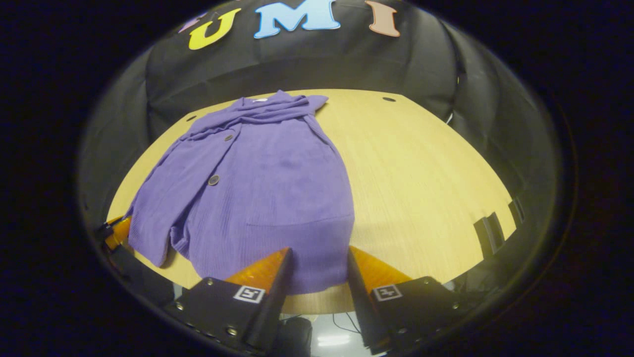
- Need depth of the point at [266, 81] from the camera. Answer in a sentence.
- The camera is 53.1 cm from the point at [266, 81].
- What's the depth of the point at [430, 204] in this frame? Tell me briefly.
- About 17.2 cm.
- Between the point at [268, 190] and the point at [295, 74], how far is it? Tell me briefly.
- 61.7 cm
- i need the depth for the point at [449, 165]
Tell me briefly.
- About 22.4 cm from the camera.
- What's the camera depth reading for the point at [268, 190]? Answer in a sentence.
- It's about 19.4 cm away.
